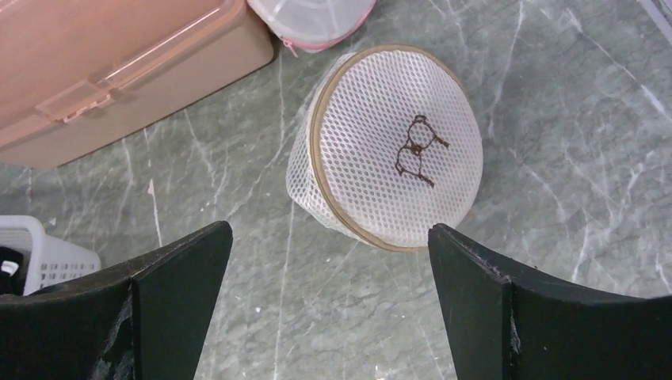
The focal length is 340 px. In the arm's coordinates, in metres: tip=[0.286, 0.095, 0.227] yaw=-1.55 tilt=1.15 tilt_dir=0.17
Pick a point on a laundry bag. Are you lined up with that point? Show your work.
Laundry bag: at (386, 168)
Spot straight below the gripper: (385, 251)
Gap right in the image ≈ 0.007 m
Gap up in the image ≈ 0.059 m
Image right, in the arm's axes = (cos(yaw), sin(yaw)) = (cos(-1.55), sin(-1.55)) = (0.021, -1.000)
Image up, in the arm's axes = (-sin(yaw), cos(yaw)) = (1.000, 0.021)
Move = gap right * image right + gap up * image up = 0.007 * (0.021, -1.000) + 0.059 * (1.000, 0.021) = (0.059, -0.006) m
New position = tip + move = (0.286, 0.095) + (0.059, -0.006) = (0.345, 0.089) m
Length of the move = sqrt(0.059^2 + (-0.006)^2) = 0.059 m
Lined up (within 0.02 m)? 0.059 >= 0.02, so no
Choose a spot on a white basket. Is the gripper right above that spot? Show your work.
White basket: at (62, 261)
Spot straight below the gripper: (385, 251)
Gap right in the image ≈ -0.373 m
Gap up in the image ≈ -0.003 m
Image right, in the arm's axes = (cos(yaw), sin(yaw)) = (cos(-1.55), sin(-1.55)) = (0.021, -1.000)
Image up, in the arm's axes = (-sin(yaw), cos(yaw)) = (1.000, 0.021)
Move = gap right * image right + gap up * image up = -0.373 * (0.021, -1.000) + (-0.003) * (1.000, 0.021) = (-0.011, 0.373) m
New position = tip + move = (0.286, 0.095) + (-0.011, 0.373) = (0.275, 0.468) m
Length of the move = sqrt((-0.011)^2 + 0.373^2) = 0.373 m
Lined up (within 0.02 m)? 0.373 >= 0.02, so no
